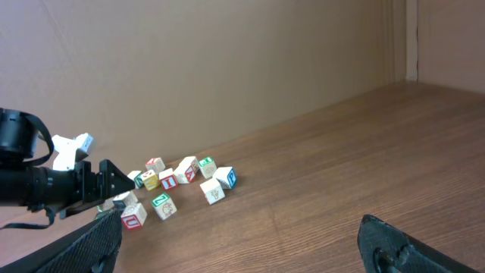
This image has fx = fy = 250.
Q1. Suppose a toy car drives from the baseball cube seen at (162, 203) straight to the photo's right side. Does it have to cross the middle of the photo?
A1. yes

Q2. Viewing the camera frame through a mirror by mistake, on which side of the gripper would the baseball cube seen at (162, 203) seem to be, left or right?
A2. right

